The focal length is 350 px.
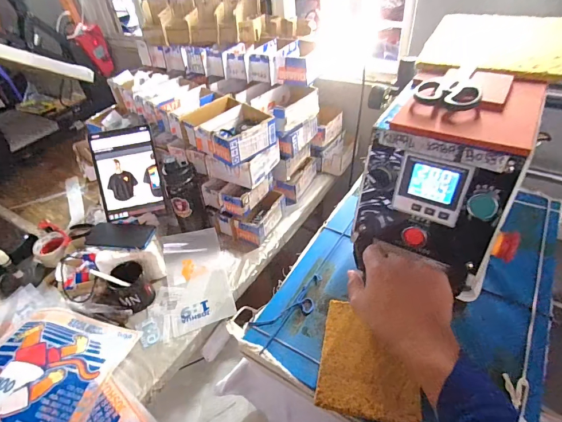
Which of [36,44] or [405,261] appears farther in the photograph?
[36,44]

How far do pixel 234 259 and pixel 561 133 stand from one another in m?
1.30

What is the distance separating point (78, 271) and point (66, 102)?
151.8cm

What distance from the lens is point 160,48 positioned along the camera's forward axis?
3.726 feet

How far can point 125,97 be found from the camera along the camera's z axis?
110.0cm

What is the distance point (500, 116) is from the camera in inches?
14.67

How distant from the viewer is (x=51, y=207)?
1299 mm

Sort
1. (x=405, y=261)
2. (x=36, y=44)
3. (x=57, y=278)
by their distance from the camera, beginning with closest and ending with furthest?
(x=405, y=261) → (x=57, y=278) → (x=36, y=44)

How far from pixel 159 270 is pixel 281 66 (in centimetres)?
64.3

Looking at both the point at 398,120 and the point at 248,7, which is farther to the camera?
the point at 248,7

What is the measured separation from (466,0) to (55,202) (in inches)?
58.59

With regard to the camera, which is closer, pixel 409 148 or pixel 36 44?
pixel 409 148

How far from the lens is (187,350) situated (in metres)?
0.77

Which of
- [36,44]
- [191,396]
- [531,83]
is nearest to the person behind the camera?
[531,83]

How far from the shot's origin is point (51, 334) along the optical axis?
737 mm

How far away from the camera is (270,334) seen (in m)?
0.56

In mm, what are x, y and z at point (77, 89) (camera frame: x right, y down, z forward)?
(-1195, -715, 2035)

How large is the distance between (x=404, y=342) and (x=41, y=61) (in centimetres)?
161.0

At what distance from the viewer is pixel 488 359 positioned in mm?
504

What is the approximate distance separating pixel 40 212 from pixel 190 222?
2.413 ft

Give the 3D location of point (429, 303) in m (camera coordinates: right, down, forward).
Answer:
(0.153, 0.095, 0.357)

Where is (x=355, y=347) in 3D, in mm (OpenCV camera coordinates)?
(114, 207, 528)

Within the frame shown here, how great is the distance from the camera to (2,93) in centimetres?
206.0
